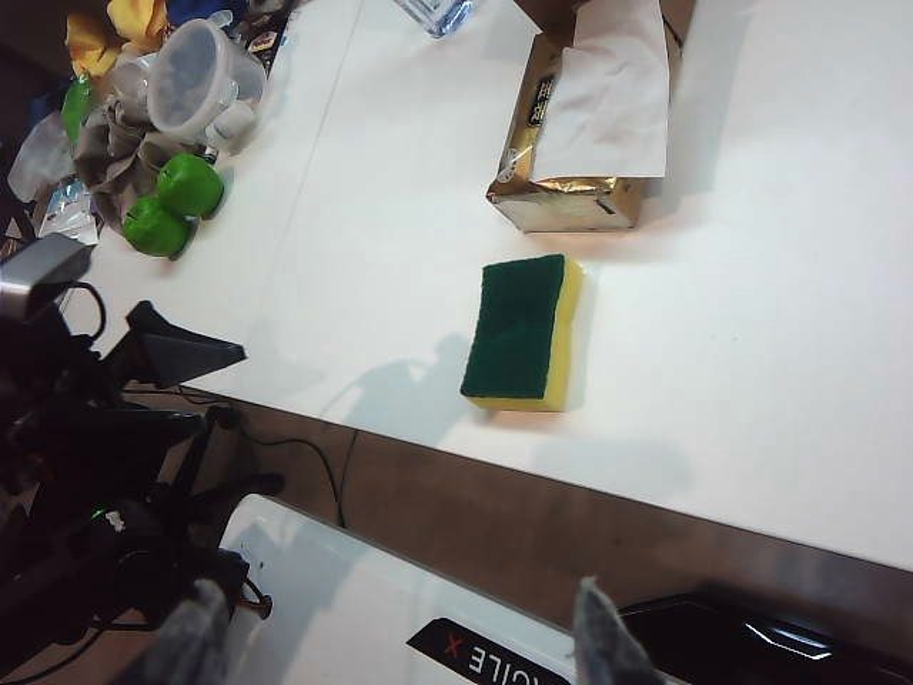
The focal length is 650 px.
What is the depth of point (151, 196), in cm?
91.3
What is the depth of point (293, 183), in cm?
77.8
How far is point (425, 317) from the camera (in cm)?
55.0
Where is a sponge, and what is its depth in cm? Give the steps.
Location: (518, 367)
Endpoints: (510, 410), (532, 259)
Span in pixels = sqrt((532 - 510)**2 + (410 - 259)**2) = 153 px
True span ~ 10.6 cm
Distance from the camera = focal length * true span / span in pixels = 650 * 10.6 / 153 = 45.0 cm
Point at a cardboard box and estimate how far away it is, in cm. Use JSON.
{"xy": [581, 203], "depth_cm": 42.7}
